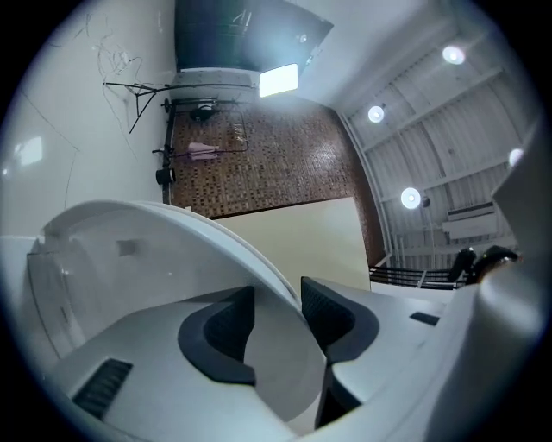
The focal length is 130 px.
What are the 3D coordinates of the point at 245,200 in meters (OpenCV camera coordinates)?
(-0.534, -0.287, 2.075)

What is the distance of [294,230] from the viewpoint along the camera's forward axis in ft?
2.092

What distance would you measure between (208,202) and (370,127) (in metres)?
5.439

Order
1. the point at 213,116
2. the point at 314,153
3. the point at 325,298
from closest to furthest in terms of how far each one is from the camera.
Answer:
the point at 325,298
the point at 213,116
the point at 314,153

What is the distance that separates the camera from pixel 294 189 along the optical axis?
2478mm

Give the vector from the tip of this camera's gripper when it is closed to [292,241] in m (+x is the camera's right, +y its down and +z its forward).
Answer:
(0.065, 0.060, 0.514)

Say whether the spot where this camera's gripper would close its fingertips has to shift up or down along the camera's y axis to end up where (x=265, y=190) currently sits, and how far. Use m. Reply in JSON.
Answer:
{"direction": "up", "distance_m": 0.545}

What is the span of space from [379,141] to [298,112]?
8.992 feet

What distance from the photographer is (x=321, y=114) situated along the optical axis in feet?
11.259

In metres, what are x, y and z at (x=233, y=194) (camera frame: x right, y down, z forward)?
(-0.723, -0.382, 2.017)

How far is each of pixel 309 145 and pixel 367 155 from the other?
260.5 centimetres

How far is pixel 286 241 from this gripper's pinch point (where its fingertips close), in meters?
0.507

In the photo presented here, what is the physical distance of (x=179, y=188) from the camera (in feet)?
5.628

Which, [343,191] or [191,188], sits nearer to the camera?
[191,188]

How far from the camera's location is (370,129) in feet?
11.184

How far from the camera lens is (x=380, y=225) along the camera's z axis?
3511 millimetres

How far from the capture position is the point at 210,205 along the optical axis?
1.853m

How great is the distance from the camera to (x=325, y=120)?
11.285 feet

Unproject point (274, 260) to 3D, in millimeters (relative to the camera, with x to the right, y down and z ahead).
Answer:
(-15, 192, 574)

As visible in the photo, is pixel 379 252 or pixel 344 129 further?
pixel 344 129

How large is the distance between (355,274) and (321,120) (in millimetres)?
4369

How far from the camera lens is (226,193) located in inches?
77.87

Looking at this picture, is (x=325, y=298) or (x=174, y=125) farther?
(x=174, y=125)

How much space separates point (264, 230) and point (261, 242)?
0.056m

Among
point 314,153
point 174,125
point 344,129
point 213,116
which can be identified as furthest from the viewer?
point 344,129

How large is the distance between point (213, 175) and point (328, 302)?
7.542 feet

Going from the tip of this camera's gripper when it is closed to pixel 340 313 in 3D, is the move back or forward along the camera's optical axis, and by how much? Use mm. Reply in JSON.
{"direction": "back", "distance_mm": 53}
